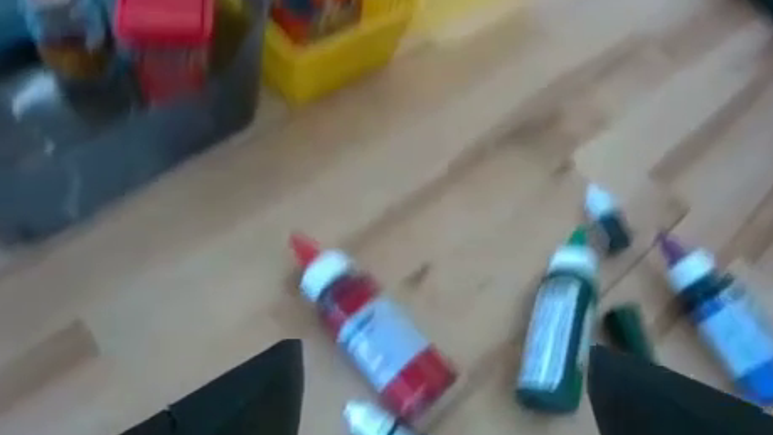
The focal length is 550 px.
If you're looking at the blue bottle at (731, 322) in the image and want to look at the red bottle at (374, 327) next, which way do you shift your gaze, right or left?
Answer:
Left.
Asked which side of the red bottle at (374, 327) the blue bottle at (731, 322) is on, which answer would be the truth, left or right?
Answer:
Right.
